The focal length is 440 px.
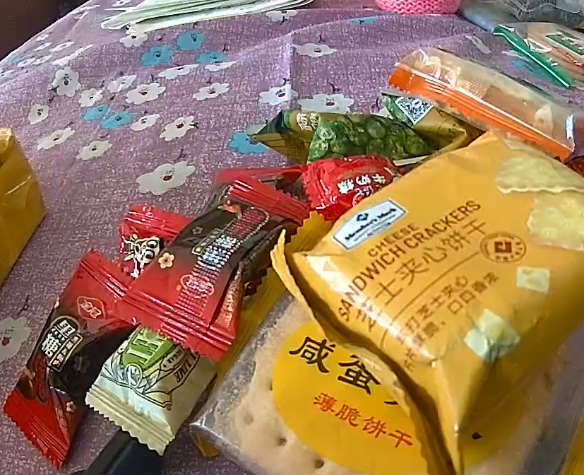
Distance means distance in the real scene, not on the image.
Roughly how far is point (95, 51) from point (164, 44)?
52 millimetres

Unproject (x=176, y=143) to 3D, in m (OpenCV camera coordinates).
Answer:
(-0.058, -0.047, 0.209)

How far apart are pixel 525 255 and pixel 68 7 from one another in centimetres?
173.5

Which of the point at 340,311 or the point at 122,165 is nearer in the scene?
the point at 340,311

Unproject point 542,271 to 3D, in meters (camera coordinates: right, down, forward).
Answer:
(0.044, 0.005, 0.067)

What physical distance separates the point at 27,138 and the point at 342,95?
203mm

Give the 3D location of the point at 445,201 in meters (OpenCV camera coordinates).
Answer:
(0.030, -0.008, 0.082)

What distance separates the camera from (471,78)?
0.13 m

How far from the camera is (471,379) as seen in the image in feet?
0.19

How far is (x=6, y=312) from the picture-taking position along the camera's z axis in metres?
0.15

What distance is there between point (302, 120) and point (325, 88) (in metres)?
0.08

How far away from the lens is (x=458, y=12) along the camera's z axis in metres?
0.33

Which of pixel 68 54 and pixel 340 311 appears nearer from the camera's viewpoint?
pixel 340 311

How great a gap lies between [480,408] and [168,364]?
0.08 meters

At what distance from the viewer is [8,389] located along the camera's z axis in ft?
0.41

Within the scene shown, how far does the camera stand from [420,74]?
5.46 inches

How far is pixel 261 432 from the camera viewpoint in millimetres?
88

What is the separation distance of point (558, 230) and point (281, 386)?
6.6 cm

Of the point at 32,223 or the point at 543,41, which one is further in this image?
the point at 543,41

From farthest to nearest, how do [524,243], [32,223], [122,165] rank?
1. [122,165]
2. [32,223]
3. [524,243]

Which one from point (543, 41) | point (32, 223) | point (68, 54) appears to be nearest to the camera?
point (32, 223)

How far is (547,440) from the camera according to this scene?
0.07m

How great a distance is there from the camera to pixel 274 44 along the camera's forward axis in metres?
0.27
